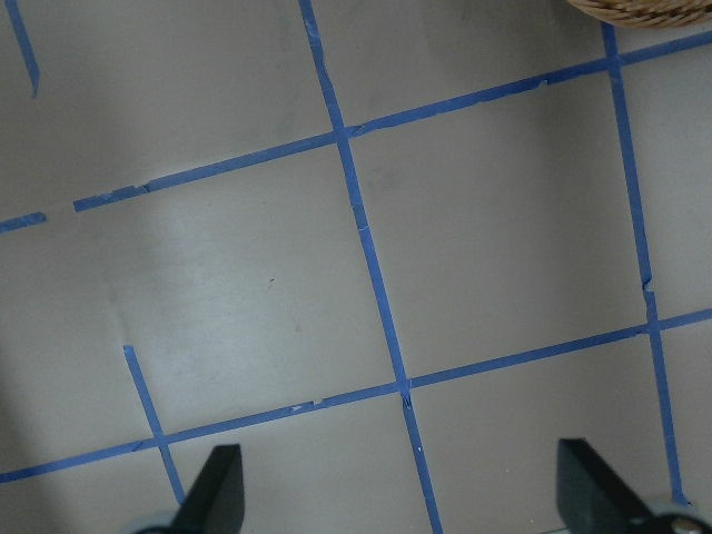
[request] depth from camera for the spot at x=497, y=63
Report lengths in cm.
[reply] 43.2
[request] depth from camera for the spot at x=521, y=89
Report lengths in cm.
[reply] 43.6
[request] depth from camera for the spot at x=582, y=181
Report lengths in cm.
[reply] 45.0
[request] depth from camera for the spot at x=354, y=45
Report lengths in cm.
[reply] 43.2
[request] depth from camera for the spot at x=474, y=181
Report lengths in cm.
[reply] 45.2
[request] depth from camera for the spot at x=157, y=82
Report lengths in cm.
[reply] 44.3
